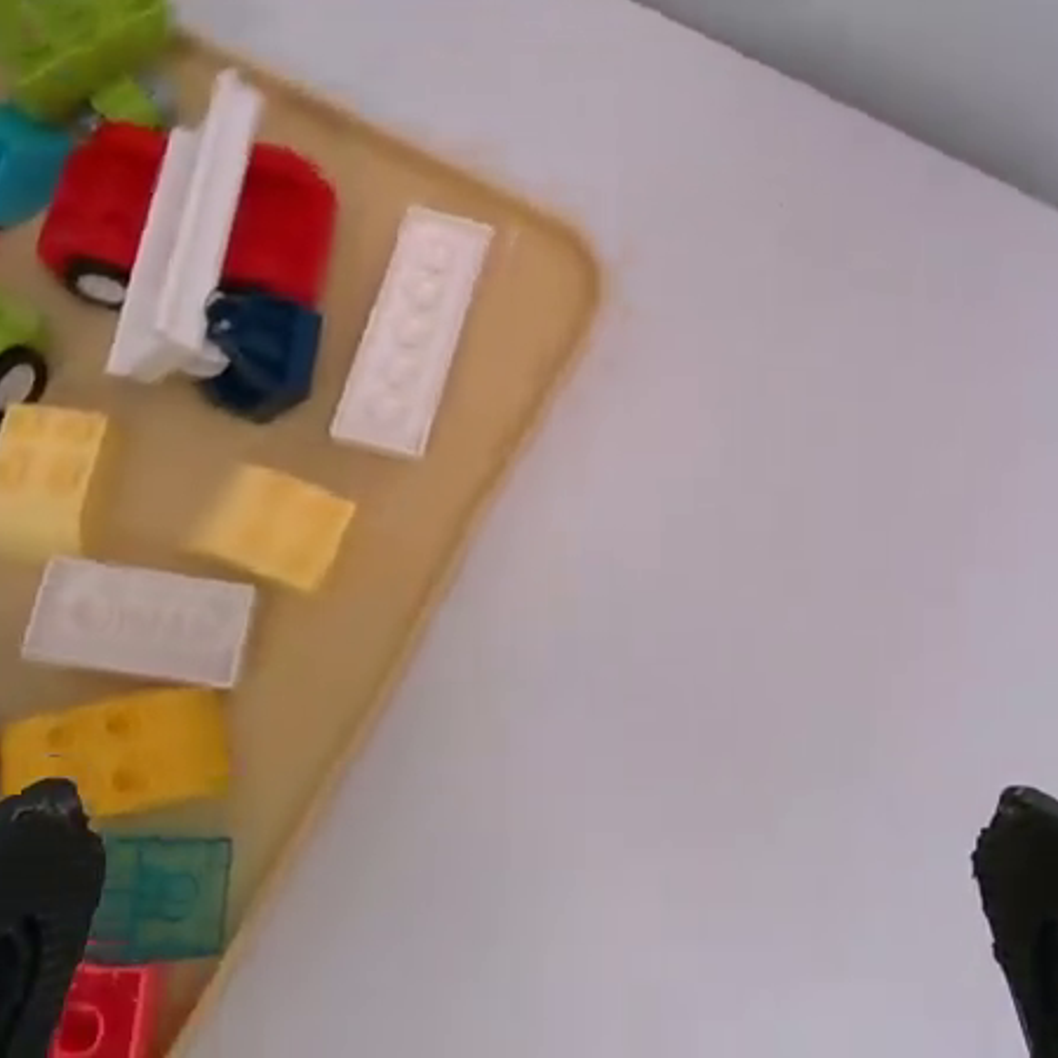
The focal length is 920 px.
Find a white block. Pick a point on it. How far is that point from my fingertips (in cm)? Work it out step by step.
Where the fingertips would meet: at (535, 836), depth: about 9.5 cm
White block: at (393, 393), depth: about 31.8 cm
Ahead = object depth - fingertip depth = 31.8 - 9.5 = 22.3 cm
Right of the fingertips: about -4.8 cm
Down from the fingertips: about -7.2 cm
Total distance = sqrt(ahead^2 + right^2 + down^2) = sqrt(22.3^2 + (-4.8)^2 + (-7.2)^2) = 23.9 cm
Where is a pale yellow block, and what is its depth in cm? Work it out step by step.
Position in the image: (278, 527)
Edges: (217, 504), (337, 551)
Apparent span = sqrt((337 - 217)^2 + (551 - 504)^2) = 129 px
Real span: about 4.2 cm
Depth = focal length * real span / apparent span = 920 * 4.2 / 129 = 30.0 cm
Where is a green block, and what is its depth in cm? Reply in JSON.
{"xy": [57, 10], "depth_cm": 33.3}
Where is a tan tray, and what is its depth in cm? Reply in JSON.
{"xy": [330, 652], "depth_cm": 29.6}
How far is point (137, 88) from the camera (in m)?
0.335
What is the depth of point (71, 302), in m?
0.327
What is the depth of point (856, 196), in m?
0.380
